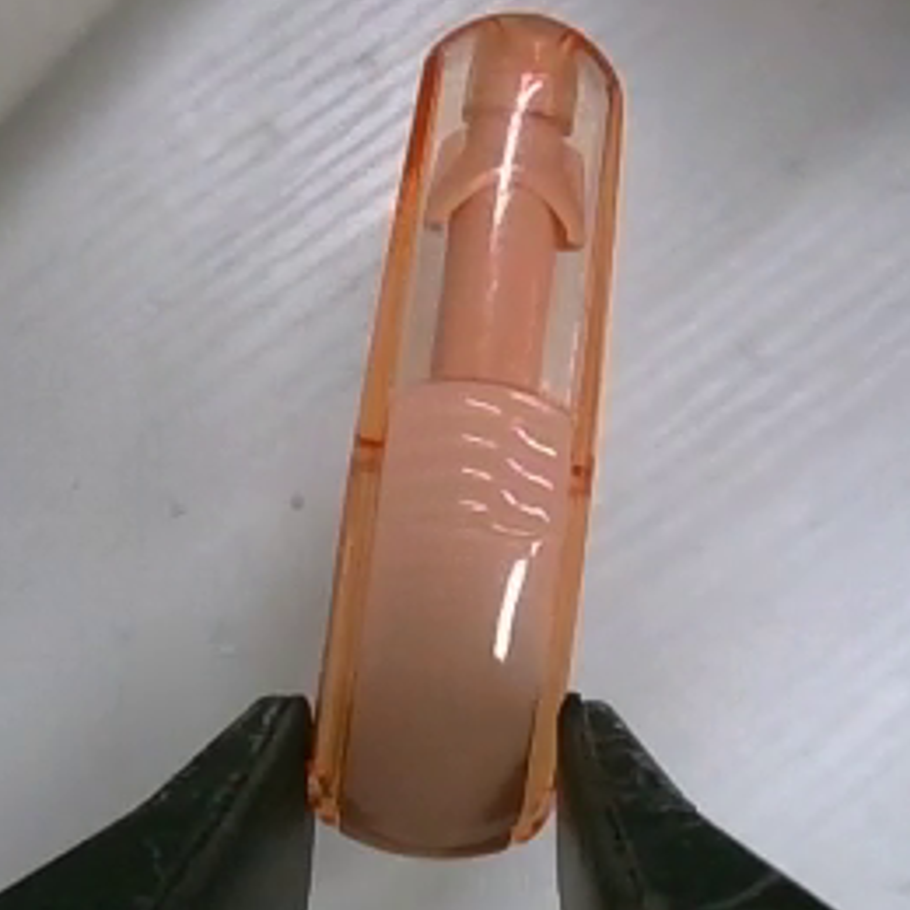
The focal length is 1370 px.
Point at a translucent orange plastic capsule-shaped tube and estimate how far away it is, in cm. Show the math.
Pixel: (477, 421)
Endpoints: (421, 851), (531, 18)
Size in pixels = sqrt((531 - 421)^2 + (851 - 18)^2) = 840 px
Physical size: about 8.7 cm
Depth = focal length * physical size / size in pixels = 1370 * 8.7 / 840 = 14.2 cm
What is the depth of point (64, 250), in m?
0.18
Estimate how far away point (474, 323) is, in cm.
13.5
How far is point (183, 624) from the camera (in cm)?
18.3
